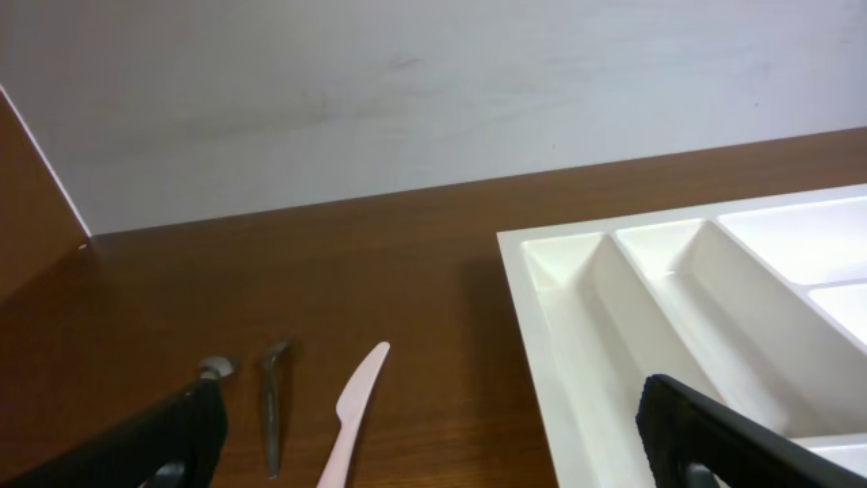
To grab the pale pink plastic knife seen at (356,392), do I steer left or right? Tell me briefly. From what I can see, left.
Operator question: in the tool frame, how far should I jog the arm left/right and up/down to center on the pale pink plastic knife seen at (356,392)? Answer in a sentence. It's 0.055 m to the left and 0.163 m down.
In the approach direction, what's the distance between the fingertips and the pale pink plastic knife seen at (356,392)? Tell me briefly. Something like 0.168 m.
